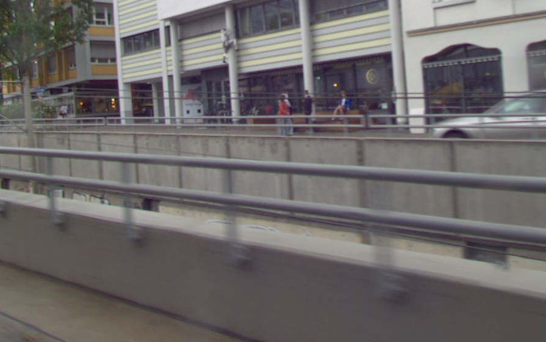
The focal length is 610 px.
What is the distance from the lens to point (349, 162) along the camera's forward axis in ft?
42.0

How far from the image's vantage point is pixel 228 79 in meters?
30.6

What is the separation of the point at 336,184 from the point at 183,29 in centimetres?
2307

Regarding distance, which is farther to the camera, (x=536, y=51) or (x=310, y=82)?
(x=310, y=82)

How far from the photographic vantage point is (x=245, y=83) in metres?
32.1

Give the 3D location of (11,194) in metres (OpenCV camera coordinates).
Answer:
(-10.10, 0.86, 23.90)

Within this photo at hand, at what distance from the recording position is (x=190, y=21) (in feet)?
109

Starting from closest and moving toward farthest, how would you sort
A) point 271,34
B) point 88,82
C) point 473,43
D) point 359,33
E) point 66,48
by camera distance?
point 473,43
point 359,33
point 271,34
point 66,48
point 88,82

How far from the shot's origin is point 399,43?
23719 mm

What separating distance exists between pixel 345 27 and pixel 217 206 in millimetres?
13009

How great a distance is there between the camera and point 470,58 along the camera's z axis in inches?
881

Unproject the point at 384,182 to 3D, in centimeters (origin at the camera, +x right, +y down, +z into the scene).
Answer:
(222, 22, 1230)

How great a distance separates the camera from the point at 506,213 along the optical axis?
10770 mm

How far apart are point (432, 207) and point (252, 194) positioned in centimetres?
466

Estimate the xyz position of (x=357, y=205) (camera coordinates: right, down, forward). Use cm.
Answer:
(174, 67, 1283)

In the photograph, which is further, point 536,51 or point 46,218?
point 46,218

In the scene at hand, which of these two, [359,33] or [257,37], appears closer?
[359,33]

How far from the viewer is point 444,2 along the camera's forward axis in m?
22.4

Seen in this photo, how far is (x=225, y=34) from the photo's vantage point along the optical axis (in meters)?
31.2

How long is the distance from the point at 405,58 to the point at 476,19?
4214 millimetres

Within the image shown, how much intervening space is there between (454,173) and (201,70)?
23.4 metres

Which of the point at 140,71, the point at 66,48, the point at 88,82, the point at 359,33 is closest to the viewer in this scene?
the point at 359,33

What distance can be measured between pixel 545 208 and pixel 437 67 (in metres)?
13.1
